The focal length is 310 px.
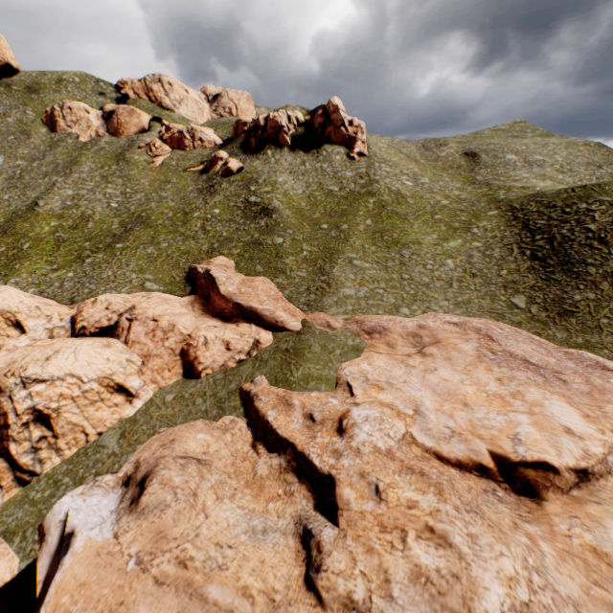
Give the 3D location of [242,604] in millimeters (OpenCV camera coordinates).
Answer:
(-2304, 10791, 11086)

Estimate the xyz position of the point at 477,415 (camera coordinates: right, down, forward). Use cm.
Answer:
(1012, 643, 1814)

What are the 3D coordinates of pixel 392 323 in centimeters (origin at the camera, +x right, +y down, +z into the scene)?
(741, 145, 2648)

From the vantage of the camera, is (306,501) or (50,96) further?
(50,96)

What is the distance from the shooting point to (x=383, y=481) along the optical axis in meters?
14.3

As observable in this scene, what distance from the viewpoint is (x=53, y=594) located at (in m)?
11.8

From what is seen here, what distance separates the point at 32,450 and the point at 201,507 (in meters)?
16.1

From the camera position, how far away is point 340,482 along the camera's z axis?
14617 millimetres

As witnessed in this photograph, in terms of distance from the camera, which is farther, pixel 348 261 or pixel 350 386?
pixel 348 261

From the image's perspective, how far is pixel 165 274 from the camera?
38.5 meters

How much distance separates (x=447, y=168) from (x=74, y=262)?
6394 cm

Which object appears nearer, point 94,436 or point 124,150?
point 94,436

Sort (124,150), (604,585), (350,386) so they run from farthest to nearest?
1. (124,150)
2. (350,386)
3. (604,585)

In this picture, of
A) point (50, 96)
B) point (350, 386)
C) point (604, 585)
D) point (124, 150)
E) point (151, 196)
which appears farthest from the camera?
point (50, 96)

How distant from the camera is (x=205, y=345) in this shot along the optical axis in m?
26.8

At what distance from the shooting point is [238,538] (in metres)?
13.4

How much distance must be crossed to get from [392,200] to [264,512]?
4095 cm

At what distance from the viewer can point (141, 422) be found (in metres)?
23.8

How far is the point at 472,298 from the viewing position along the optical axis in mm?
29031

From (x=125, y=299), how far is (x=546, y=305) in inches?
1589

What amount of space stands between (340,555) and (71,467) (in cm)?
2076

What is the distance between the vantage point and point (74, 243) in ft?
151

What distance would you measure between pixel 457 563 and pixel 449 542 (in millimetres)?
633
